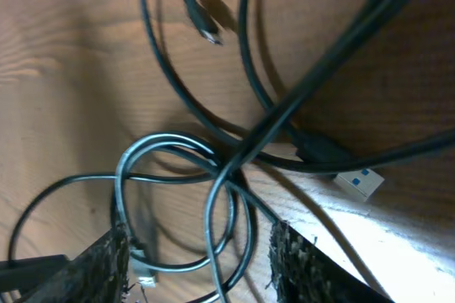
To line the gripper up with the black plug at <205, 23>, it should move 0.5 centimeters right and 7.2 centimeters up.
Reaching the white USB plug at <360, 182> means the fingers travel 6.4 centimeters right, 1.6 centimeters up and 1.9 centimeters forward.
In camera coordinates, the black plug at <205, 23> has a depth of 14.4 centimeters.
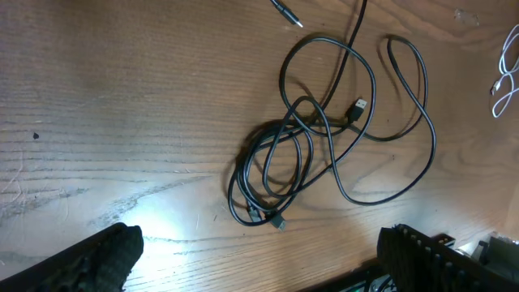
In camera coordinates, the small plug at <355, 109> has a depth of 33.6 centimeters.
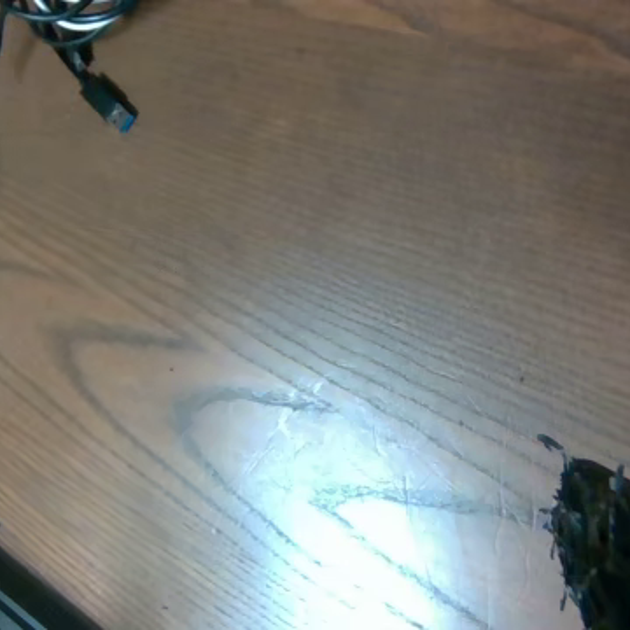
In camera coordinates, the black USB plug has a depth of 32.9 centimeters.
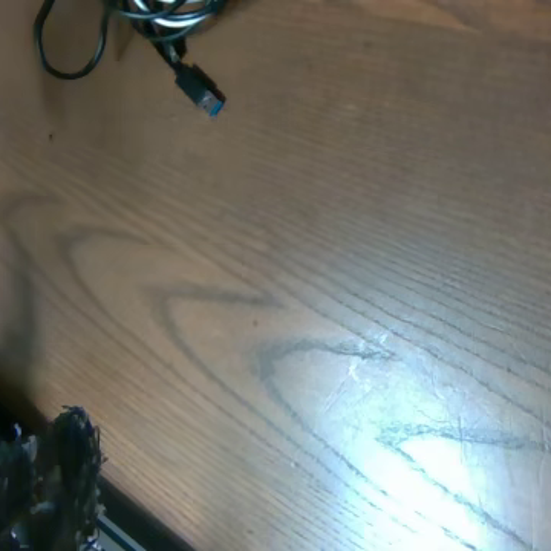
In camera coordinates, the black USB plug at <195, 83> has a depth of 32.9 centimeters.
